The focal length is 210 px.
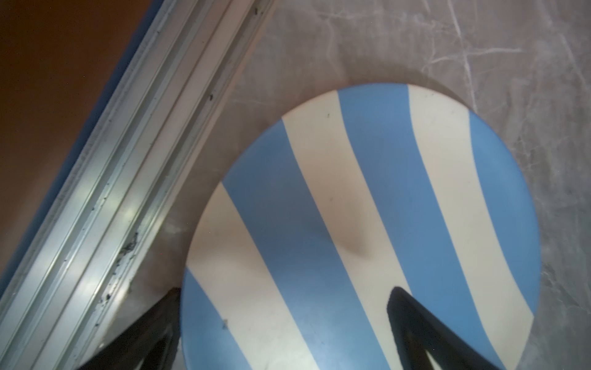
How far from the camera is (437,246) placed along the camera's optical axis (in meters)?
0.12

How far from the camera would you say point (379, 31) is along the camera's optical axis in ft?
0.36

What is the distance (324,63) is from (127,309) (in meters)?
0.15

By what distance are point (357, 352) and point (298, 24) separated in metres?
0.16

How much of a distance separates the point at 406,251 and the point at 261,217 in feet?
0.27

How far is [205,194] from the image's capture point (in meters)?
0.10

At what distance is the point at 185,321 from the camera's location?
9.0 cm

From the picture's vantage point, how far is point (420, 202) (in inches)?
4.41

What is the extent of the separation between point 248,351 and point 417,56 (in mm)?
170

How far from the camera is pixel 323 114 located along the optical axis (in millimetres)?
97

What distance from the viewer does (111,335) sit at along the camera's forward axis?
98 millimetres

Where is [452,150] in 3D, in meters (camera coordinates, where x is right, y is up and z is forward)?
(0.090, 0.016, 0.114)

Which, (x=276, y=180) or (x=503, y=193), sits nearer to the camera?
(x=276, y=180)

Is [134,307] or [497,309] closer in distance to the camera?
[134,307]

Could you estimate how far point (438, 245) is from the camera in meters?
0.12

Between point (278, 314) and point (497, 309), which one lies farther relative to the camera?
point (497, 309)

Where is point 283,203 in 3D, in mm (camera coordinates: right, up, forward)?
(-3, -9, 98)

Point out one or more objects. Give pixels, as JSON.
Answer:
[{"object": "rail", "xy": [111, 208]}]
